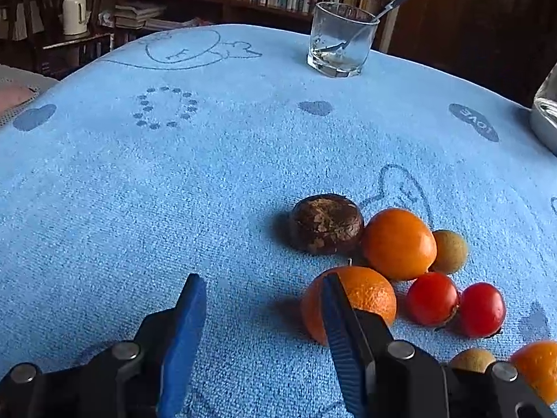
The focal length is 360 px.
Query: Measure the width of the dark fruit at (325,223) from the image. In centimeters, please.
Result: 3.8 centimeters.
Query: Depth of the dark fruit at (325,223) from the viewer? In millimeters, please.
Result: 175 millimeters.
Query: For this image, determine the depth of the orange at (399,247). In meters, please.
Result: 0.166 meters.
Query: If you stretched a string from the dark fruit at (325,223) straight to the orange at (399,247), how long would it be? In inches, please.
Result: 1.6 inches.
